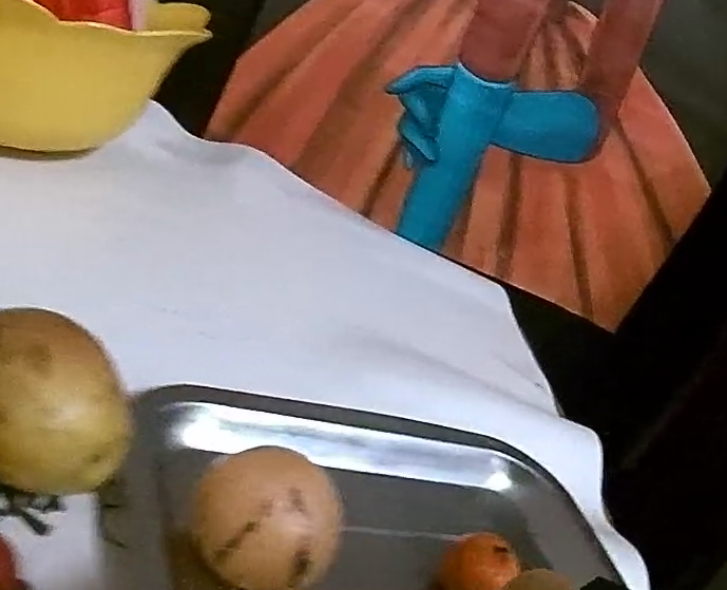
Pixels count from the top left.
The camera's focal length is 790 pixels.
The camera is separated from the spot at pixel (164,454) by 10 inches.
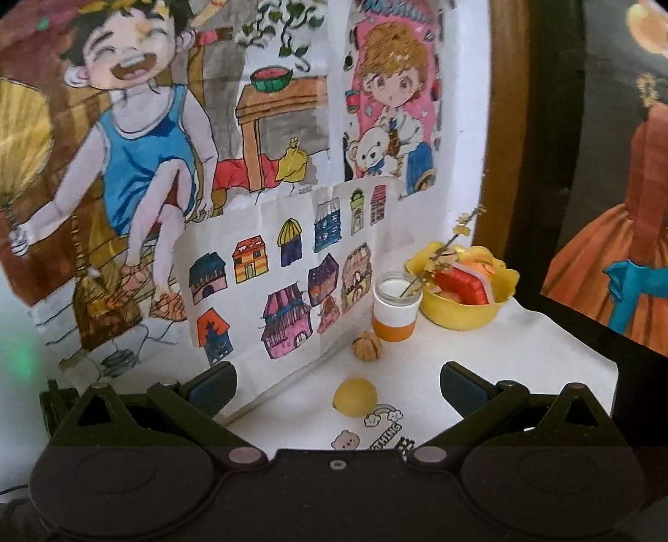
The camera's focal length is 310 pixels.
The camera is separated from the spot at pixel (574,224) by 25 inches.
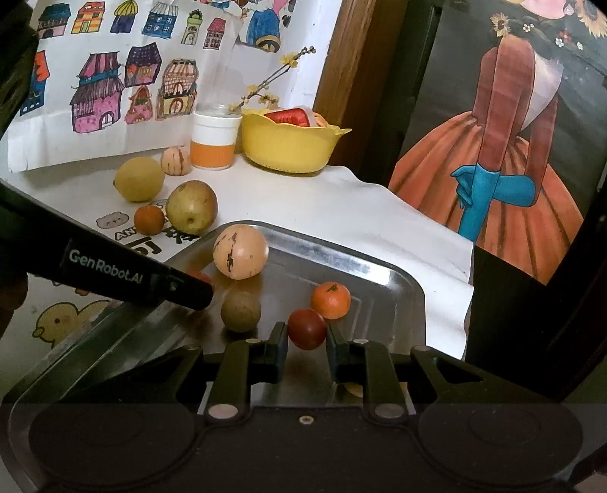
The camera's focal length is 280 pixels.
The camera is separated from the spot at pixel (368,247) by 13 inches.
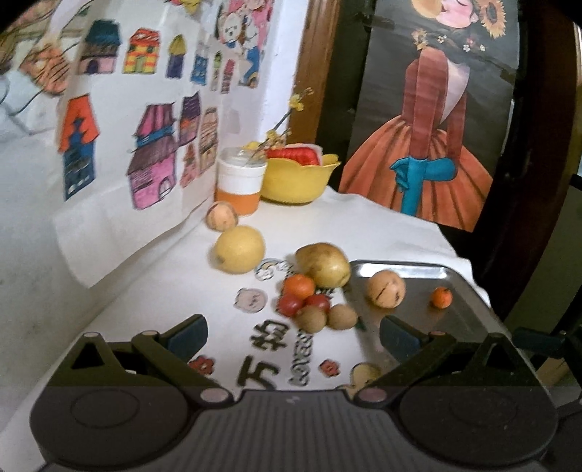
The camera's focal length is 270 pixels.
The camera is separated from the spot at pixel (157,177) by 10 inches.
